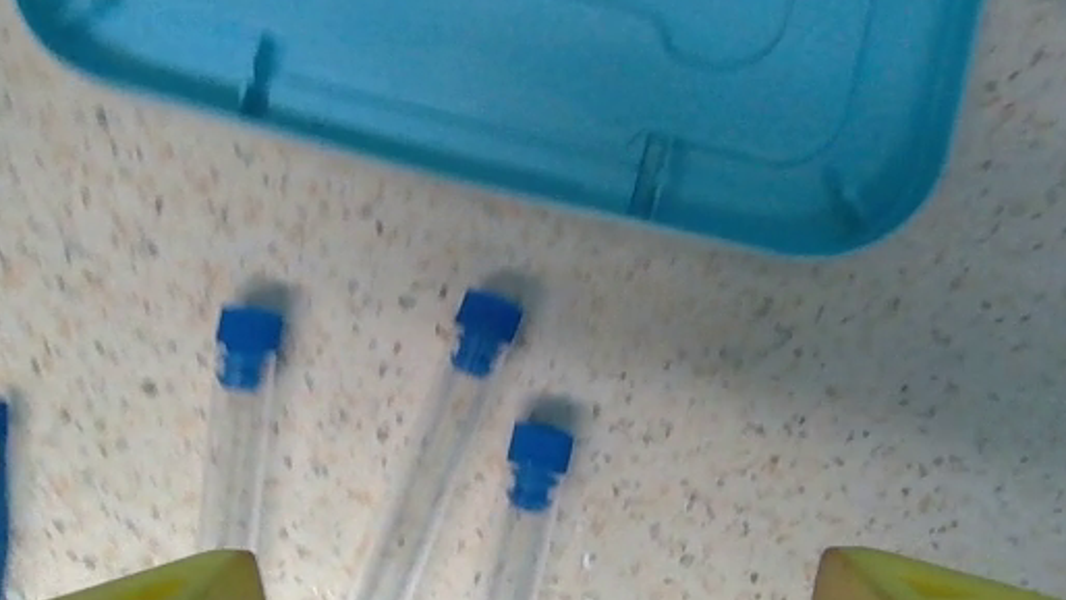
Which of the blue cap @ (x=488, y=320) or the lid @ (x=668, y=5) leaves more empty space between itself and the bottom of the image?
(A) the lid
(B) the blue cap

(A)

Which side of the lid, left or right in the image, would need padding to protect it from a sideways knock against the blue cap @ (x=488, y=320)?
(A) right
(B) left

(B)

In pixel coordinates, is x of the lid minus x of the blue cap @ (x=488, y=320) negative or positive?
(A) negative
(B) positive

(B)

